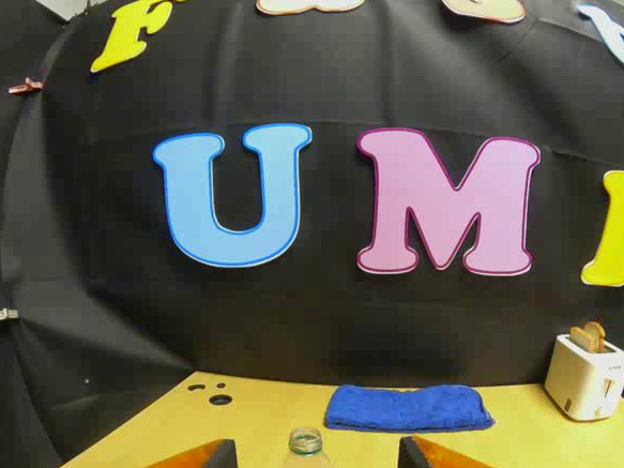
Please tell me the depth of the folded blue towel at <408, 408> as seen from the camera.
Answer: 0.583m.
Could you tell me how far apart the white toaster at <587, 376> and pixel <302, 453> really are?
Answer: 0.611m.
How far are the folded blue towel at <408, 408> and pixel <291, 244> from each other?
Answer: 0.446m.
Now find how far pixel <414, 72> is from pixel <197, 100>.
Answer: 0.450m.
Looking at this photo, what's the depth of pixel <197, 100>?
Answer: 0.666m.
